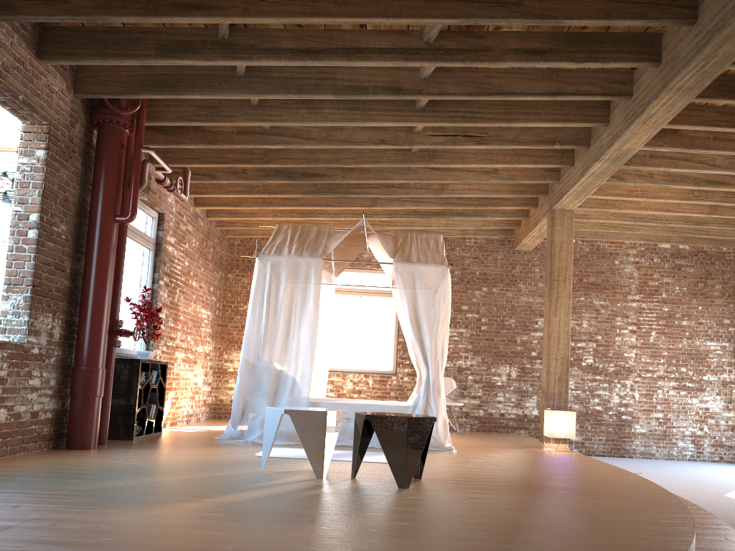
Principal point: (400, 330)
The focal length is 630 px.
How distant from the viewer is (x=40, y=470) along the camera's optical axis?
4.31 m

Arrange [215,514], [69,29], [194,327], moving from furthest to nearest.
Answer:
[194,327]
[69,29]
[215,514]

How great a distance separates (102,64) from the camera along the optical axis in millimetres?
5558

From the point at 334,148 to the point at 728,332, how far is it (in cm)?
781

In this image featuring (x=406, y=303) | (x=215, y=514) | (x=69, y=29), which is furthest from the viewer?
(x=406, y=303)

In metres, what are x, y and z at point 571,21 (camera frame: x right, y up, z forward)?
(1.21, 2.18, 4.48)

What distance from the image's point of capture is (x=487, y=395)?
1070 cm

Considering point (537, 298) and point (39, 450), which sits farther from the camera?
point (537, 298)

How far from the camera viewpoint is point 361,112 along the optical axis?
6.18 metres

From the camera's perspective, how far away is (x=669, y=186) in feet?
26.4

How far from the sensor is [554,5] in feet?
14.6

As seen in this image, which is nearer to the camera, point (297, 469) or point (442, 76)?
point (297, 469)

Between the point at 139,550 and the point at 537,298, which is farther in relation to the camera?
the point at 537,298

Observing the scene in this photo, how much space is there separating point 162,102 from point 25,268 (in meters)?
2.14

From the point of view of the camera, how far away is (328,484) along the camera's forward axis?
432cm

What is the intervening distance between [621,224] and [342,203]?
462 centimetres

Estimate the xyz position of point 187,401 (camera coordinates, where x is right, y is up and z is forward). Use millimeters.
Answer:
(-3068, -1035, 9205)

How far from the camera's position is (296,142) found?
6.74 m

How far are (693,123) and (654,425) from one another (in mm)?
5950

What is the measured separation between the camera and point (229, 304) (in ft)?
35.3

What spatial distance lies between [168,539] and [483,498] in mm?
2098

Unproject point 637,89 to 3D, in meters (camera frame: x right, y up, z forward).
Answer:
(2.08, 2.11, 5.54)

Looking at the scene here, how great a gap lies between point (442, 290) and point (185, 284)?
12.5 ft
